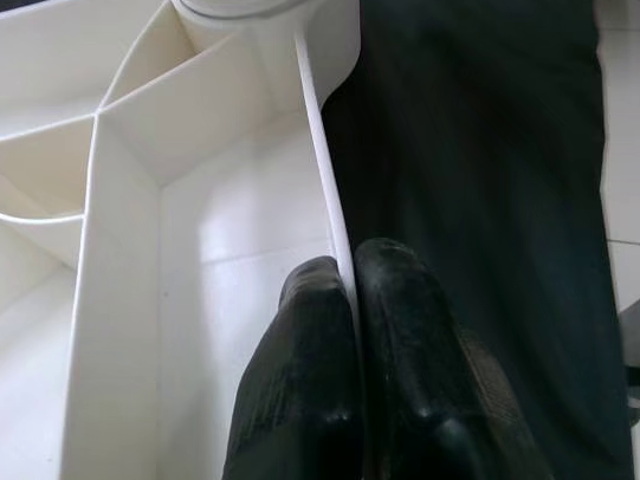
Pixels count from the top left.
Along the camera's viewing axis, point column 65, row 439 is 9.9 cm out.
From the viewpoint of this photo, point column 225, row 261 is 15.9 cm away.
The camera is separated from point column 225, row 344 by 14.5 cm.
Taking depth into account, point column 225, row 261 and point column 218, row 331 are 2.4 cm apart.
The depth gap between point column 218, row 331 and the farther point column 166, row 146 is 2.6 cm.
